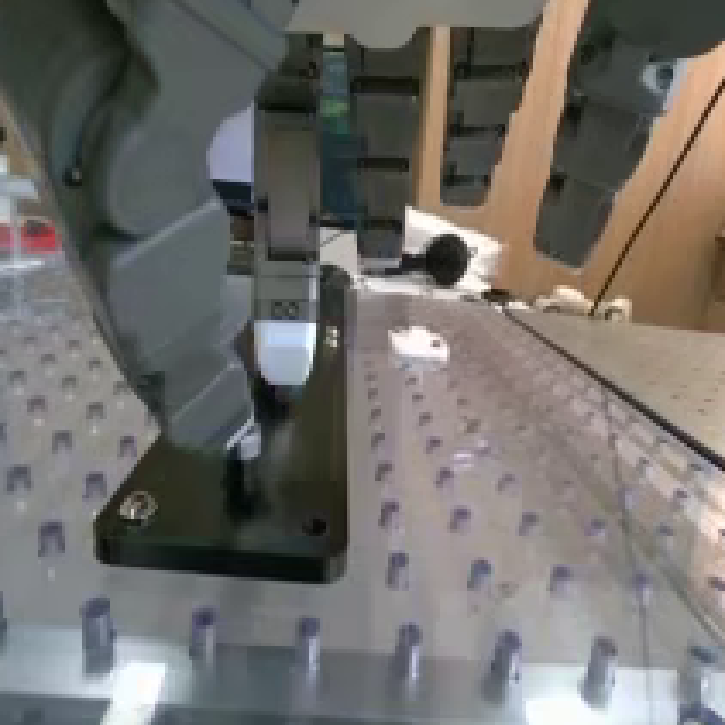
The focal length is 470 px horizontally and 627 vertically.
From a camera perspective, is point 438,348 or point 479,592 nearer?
point 479,592

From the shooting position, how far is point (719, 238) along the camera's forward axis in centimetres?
285.2

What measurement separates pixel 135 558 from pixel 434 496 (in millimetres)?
99

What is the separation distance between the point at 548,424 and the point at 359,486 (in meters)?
0.123

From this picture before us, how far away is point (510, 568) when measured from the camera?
0.142 m

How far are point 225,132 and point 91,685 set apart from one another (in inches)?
47.64

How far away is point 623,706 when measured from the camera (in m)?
0.104

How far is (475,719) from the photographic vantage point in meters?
0.098

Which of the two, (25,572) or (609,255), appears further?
(609,255)

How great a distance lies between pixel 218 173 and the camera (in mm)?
1175

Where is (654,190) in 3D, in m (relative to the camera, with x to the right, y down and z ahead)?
(1.726, -0.766, 2.770)

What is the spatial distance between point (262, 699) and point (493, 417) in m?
0.177

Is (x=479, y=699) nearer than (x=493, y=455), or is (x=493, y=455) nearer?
(x=479, y=699)

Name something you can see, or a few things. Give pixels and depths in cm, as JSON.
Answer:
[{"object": "shiny round screw", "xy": [135, 506], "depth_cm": 13.3}]

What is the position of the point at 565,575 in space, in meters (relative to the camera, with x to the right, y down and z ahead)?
(0.060, 0.048, 0.138)

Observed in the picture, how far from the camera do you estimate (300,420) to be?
0.197 metres

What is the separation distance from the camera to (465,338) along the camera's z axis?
0.392 meters

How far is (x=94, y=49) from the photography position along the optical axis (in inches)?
2.34
